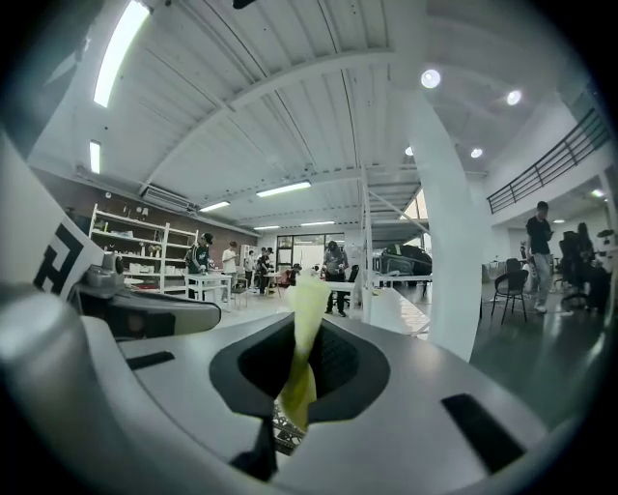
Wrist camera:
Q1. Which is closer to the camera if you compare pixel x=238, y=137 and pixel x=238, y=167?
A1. pixel x=238, y=137

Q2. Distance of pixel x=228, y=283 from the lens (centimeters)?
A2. about 287 cm

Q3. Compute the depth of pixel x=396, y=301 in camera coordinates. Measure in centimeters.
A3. about 166 cm

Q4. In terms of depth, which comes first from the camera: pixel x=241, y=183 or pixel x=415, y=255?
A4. pixel x=415, y=255

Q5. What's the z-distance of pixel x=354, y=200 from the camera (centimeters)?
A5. about 392 cm

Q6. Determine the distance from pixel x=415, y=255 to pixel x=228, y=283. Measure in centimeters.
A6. about 326 cm

